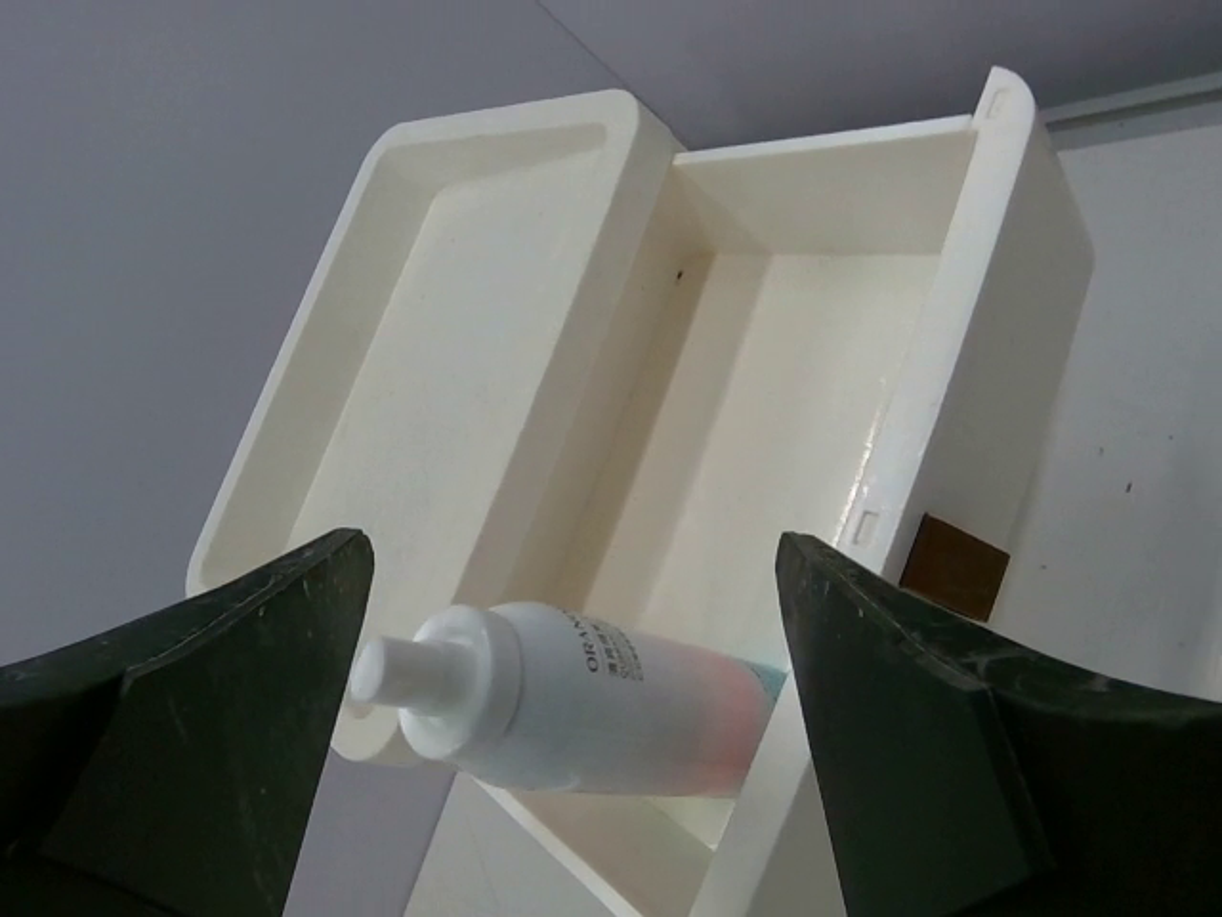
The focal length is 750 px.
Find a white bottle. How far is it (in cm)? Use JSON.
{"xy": [531, 696], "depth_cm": 16.2}
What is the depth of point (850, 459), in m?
0.27
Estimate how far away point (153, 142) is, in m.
0.43
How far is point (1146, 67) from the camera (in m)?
0.42
